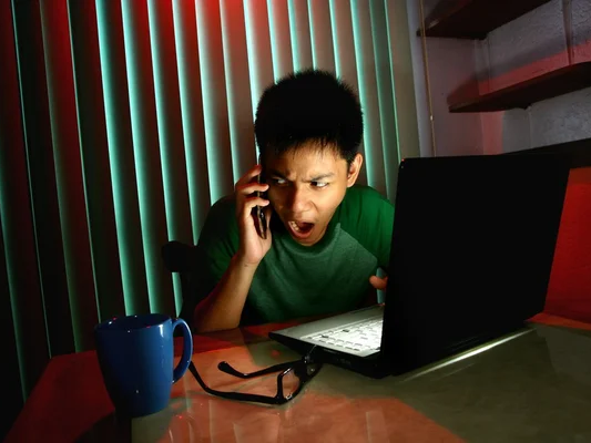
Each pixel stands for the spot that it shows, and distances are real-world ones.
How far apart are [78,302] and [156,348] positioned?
1464mm

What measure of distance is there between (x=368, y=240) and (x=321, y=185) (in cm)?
38

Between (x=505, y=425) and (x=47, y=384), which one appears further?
(x=47, y=384)

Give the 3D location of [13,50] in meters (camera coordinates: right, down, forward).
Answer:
(-1.04, -0.64, 1.74)

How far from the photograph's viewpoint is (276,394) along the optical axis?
0.57 metres

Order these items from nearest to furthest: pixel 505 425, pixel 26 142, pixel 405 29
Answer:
1. pixel 505 425
2. pixel 26 142
3. pixel 405 29

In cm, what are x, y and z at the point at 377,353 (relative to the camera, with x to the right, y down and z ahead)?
(11, 17, 62)

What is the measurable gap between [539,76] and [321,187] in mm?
820

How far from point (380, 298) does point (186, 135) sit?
3.73ft

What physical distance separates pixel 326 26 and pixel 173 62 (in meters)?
0.70

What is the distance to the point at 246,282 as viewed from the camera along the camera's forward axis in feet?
3.70

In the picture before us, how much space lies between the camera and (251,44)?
2.04 metres

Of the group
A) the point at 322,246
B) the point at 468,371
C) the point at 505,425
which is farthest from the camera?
the point at 322,246

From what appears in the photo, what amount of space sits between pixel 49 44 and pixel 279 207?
124 cm

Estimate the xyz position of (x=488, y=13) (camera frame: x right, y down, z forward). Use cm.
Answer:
(75, -81, 185)

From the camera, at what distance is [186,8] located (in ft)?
6.32

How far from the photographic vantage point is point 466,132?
223 centimetres

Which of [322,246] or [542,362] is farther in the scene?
[322,246]

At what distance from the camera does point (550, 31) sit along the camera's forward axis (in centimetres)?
169

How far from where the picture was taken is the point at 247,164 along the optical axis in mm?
2030

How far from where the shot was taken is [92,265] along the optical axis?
1837 mm

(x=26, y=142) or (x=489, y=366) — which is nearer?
(x=489, y=366)

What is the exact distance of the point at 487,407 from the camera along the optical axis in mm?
509
